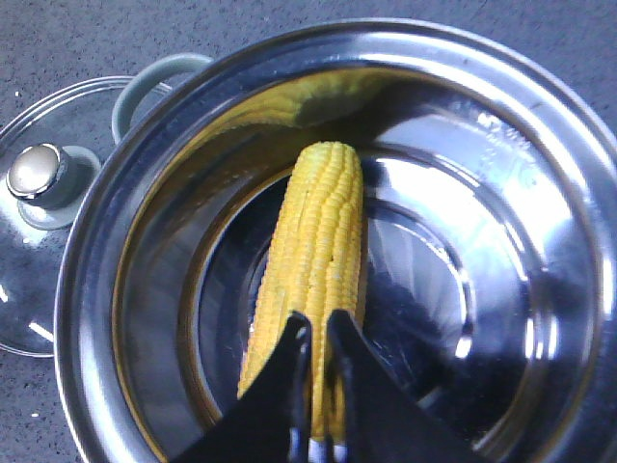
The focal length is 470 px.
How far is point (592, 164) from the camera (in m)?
0.187
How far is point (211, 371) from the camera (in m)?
0.253
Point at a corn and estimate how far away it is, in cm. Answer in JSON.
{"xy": [313, 259], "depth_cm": 22.5}
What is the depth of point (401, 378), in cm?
25.3
